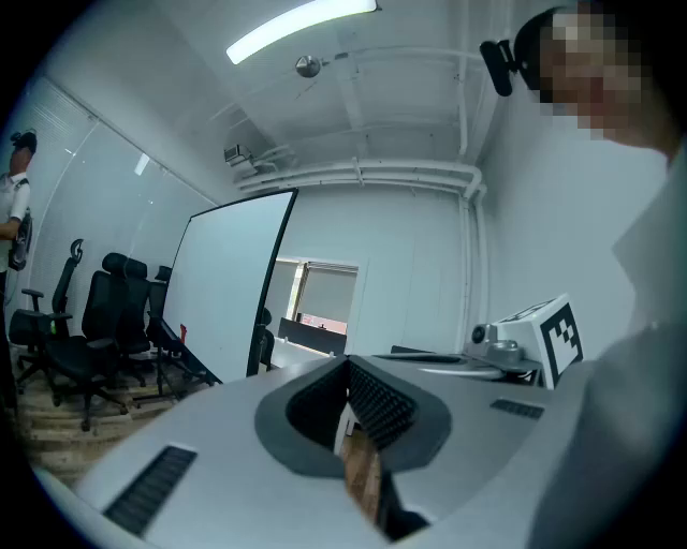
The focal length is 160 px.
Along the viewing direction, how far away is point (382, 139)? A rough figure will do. approximately 70 in
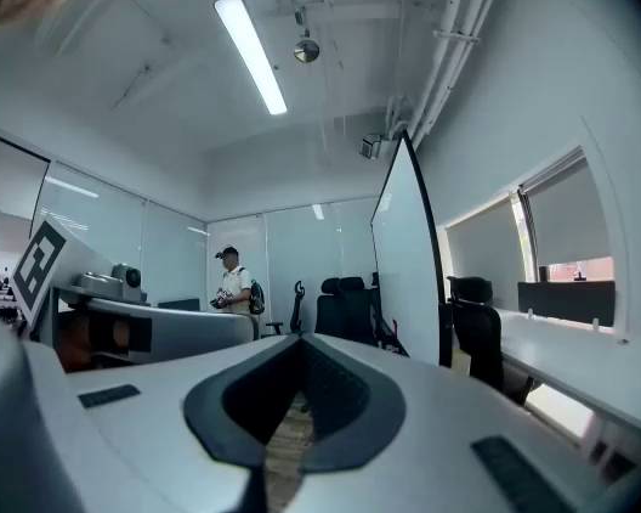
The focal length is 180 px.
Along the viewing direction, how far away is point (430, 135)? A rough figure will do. approximately 81 in
